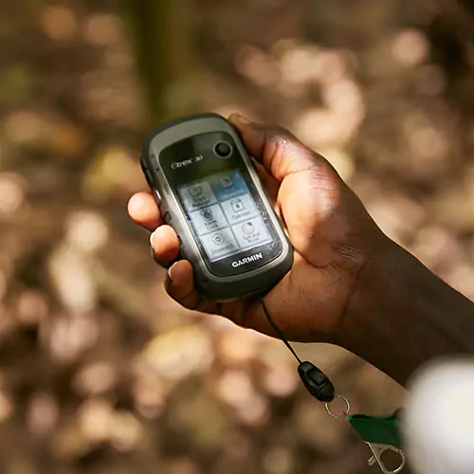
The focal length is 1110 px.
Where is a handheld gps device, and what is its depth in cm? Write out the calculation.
Pixel: (215, 207)
Edge pixels: (173, 121), (259, 292)
Span in the image = sqrt((259 - 173)**2 + (292 - 121)**2) = 191 px
Actual span ~ 10.1 cm
Depth = focal length * actual span / span in the image = 1110 * 10.1 / 191 = 58.7 cm
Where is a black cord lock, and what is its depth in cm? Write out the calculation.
Pixel: (316, 382)
Edge pixels: (300, 363), (332, 400)
Span in the image = sqrt((332 - 300)**2 + (400 - 363)**2) = 49 px
Actual span ~ 2.4 cm
Depth = focal length * actual span / span in the image = 1110 * 2.4 / 49 = 54.4 cm
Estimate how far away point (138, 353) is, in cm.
74.6
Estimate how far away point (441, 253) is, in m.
0.787
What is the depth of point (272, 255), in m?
0.574
